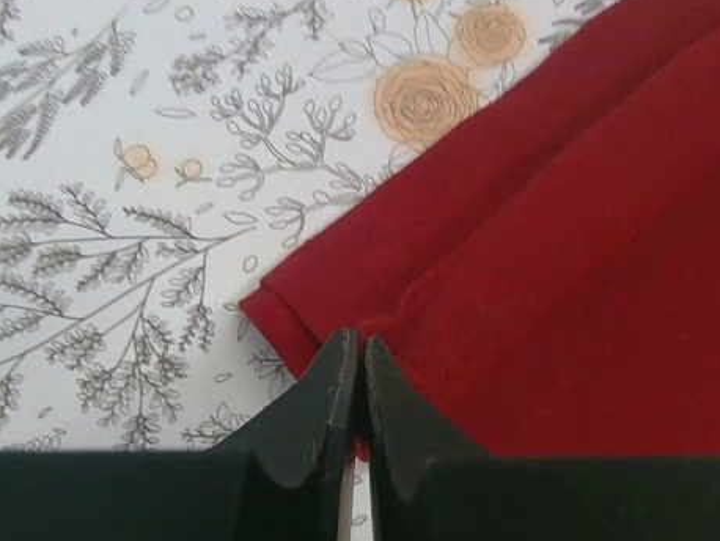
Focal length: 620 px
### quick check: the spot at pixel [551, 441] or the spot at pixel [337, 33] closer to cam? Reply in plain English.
The spot at pixel [551, 441], I think.

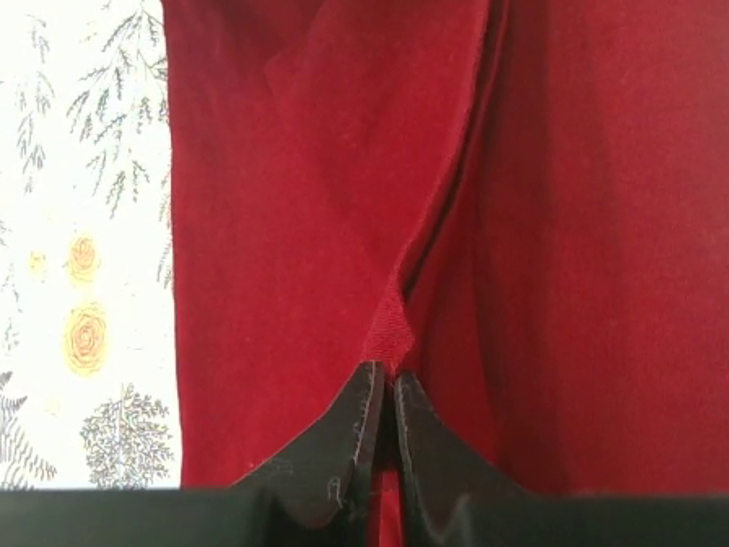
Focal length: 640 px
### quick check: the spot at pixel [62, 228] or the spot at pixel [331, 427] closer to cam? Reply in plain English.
The spot at pixel [331, 427], I think.

